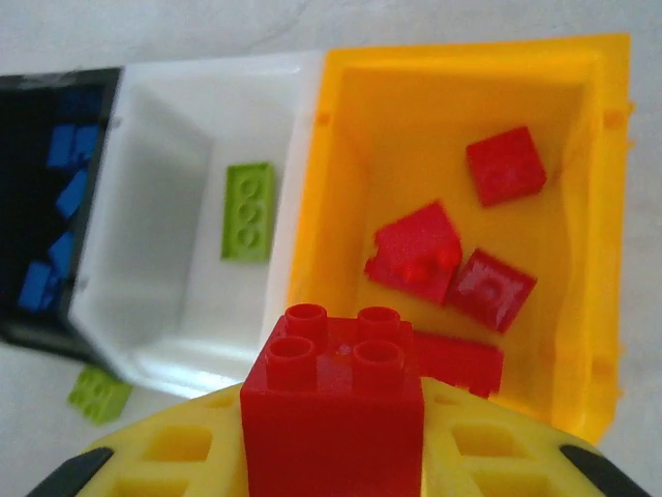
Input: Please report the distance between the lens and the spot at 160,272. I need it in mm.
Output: about 255 mm
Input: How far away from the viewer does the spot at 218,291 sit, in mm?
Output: about 272 mm
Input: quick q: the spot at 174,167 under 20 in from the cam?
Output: yep
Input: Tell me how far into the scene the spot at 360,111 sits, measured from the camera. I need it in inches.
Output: about 7.7 in
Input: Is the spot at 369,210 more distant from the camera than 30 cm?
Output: nope
